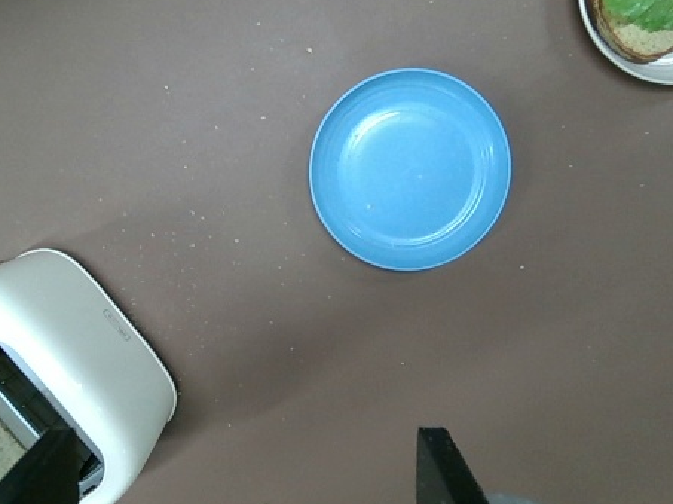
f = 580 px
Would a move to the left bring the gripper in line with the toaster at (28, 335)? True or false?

True.

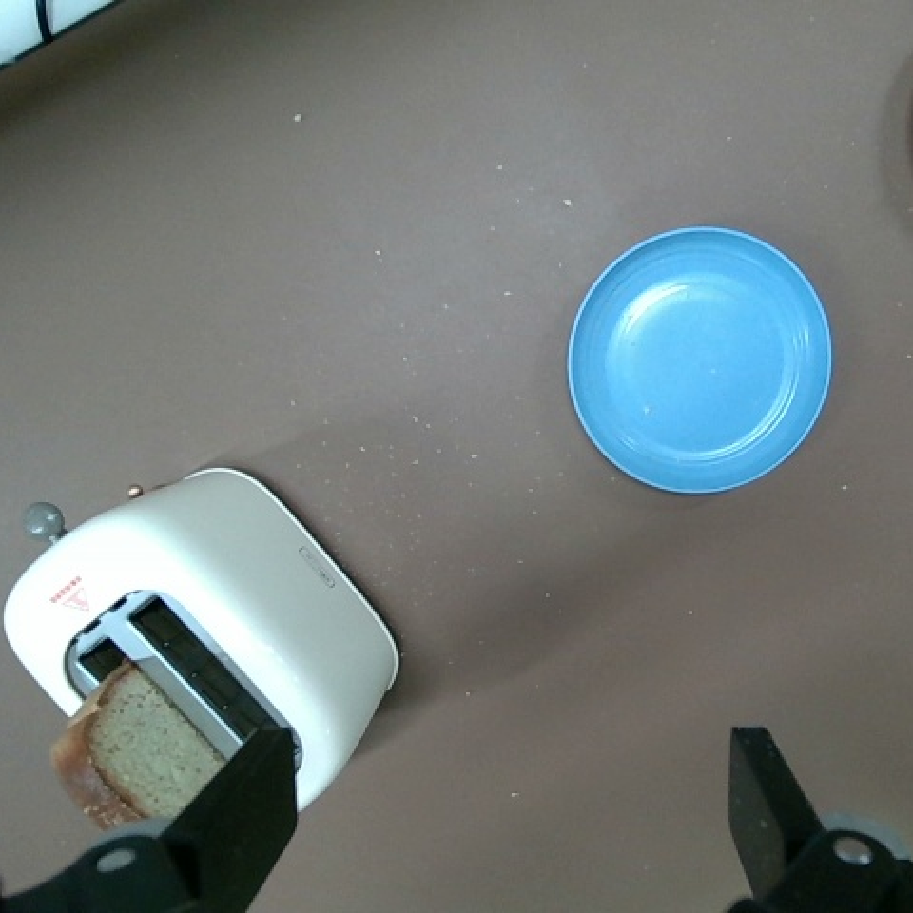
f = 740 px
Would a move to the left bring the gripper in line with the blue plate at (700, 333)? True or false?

False.

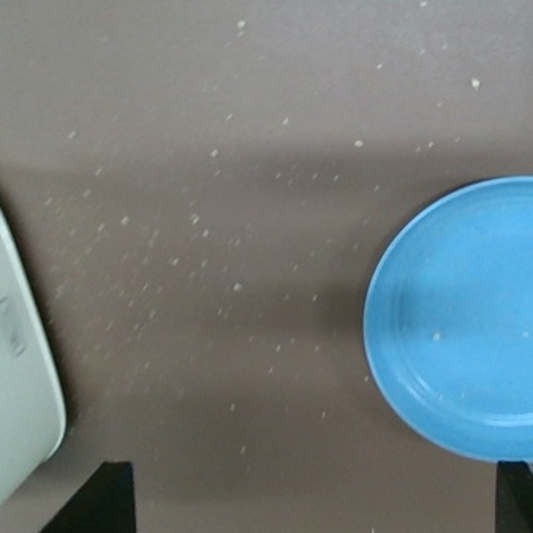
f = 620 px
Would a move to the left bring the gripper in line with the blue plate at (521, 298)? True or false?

False.

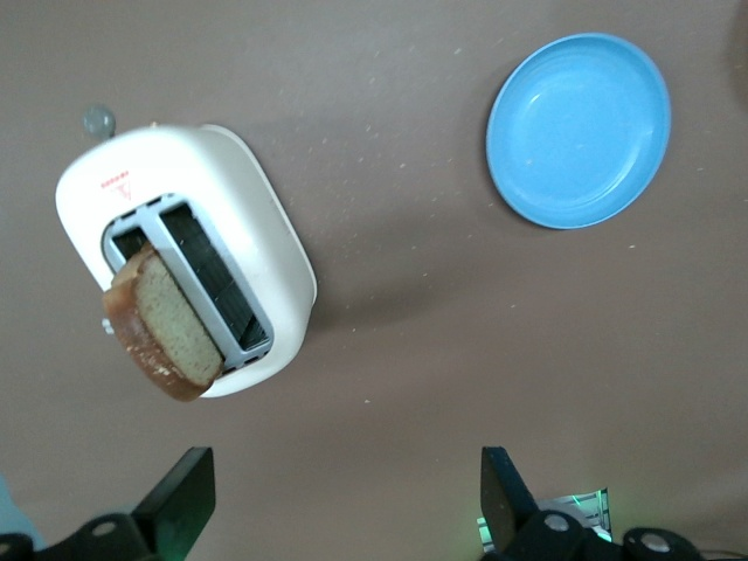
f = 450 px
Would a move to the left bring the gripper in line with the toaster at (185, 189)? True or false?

True.

